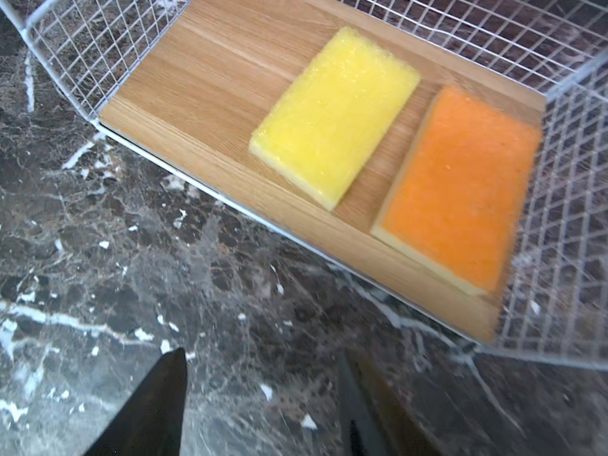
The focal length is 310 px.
**Question:** Does the low yellow sponge at (x=319, y=133) sit sideways between the marble and the image's left edge?
**Answer:** no

**Question:** Horizontally speaking, is the low yellow sponge at (x=319, y=133) between the marble and the left edge of the image?
**Answer:** no

**Question:** If I flick the orange sponge at (x=450, y=211) sideways toward whichever left-or-right border of the image is farthest, does it go right or left?
**Answer:** left

**Question:** If you had to nudge the orange sponge at (x=450, y=211) out of the gripper's reach, which direction, right or left, in the camera frame would you nudge it?
**Answer:** right

